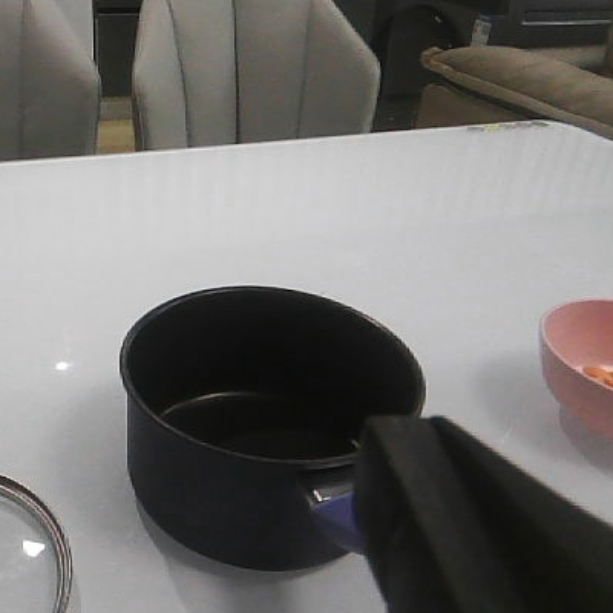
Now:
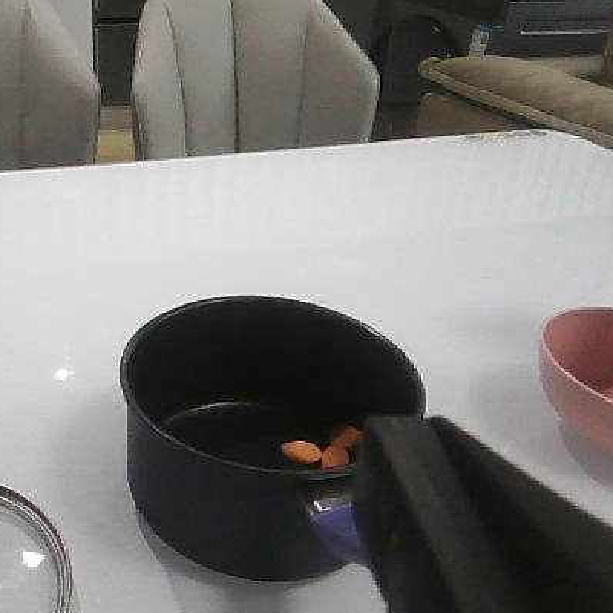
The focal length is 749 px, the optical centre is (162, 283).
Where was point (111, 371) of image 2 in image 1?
[111, 362]
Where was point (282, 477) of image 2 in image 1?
[282, 466]
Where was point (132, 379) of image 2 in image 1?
[132, 369]
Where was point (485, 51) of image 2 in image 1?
[486, 41]
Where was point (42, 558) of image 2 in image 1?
[42, 547]
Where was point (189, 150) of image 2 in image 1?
[189, 141]
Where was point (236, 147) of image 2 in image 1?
[237, 138]
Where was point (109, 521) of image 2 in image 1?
[109, 511]
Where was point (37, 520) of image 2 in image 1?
[37, 509]
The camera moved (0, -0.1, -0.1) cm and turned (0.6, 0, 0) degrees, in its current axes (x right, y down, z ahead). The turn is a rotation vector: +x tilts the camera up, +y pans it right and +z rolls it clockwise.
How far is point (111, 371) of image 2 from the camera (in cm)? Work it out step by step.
Match in image 1: (111, 362)
Lens distortion: small
Without the rotation = (111, 362) rotated by (-0.6, 0, 0) degrees = (111, 370)
Parallax in y = 370 − 371 = -1 px, too small to triangulate
Depth ≈ 56.8 cm
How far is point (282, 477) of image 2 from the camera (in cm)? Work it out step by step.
Match in image 1: (282, 466)
Lens distortion: small
Without the rotation = (282, 466) rotated by (-0.6, 0, 0) degrees = (282, 474)
Parallax in y = 474 − 477 = -3 px, too small to triangulate
Depth ≈ 35.7 cm
